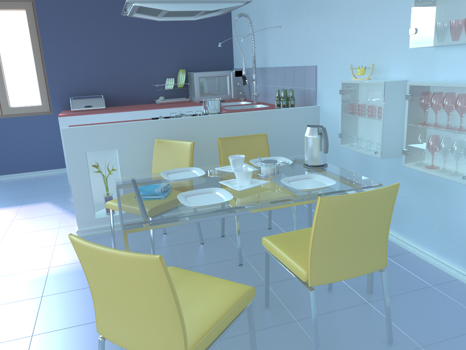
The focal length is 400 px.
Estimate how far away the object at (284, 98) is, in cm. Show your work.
Opposite edges: (283, 88), (284, 107)
Actual size ≈ 15.9 cm
Apparent size = √((284 − 283)² + (107 − 88)²) = 19 px
Distance from the camera = focal length × actual size ÷ apparent size = 400 × 15.9 ÷ 19 = 334.7 cm
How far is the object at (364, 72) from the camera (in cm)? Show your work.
Opposite edges: (350, 69), (373, 69)
Actual size ≈ 14.8 cm
Apparent size = 373 − 350 = 23 px
Distance from the camera = focal length × actual size ÷ apparent size = 400 × 14.8 ÷ 23 = 257.4 cm
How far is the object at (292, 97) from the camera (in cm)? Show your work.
Opposite edges: (291, 88), (291, 107)
Actual size ≈ 15.5 cm
Apparent size = 107 − 88 = 19 px
Distance from the camera = focal length × actual size ÷ apparent size = 400 × 15.5 ÷ 19 = 326.3 cm
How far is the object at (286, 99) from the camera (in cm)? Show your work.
Opposite edges: (285, 89), (285, 107)
Actual size ≈ 15.6 cm
Apparent size = 107 − 89 = 18 px
Distance from the camera = focal length × actual size ÷ apparent size = 400 × 15.6 ÷ 18 = 346.7 cm
